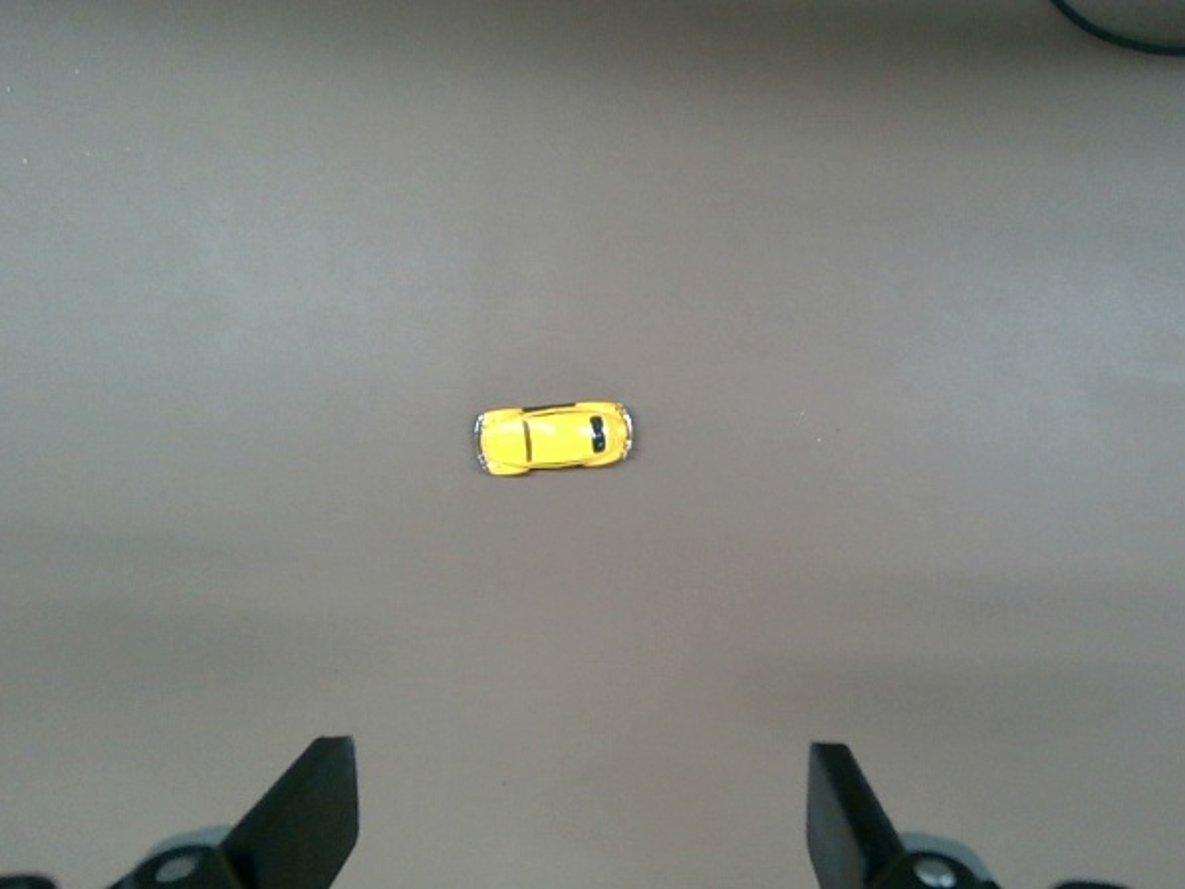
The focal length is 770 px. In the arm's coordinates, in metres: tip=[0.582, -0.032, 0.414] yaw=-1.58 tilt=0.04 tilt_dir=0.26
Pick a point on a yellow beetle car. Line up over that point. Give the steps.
Yellow beetle car: at (558, 435)
Spot straight below the gripper: (626, 515)
Gap right in the image ≈ -0.046 m
Gap up in the image ≈ 0.061 m
Image right, in the arm's axes = (cos(yaw), sin(yaw)) = (cos(-1.58), sin(-1.58)) = (-0.009, -1.000)
Image up, in the arm's axes = (-sin(yaw), cos(yaw)) = (1.000, -0.009)
Move = gap right × image right + gap up × image up = -0.046 × (-0.009, -1.000) + 0.061 × (1.000, -0.009) = (0.061, 0.045) m
Target = tip + move = (0.582, -0.032) + (0.061, 0.045) = (0.643, 0.013) m
Length of the move = √(0.061² + 0.045²) = 0.076 m
Lined up before moving (within 0.02 m)? 0.076 ≥ 0.02, so no
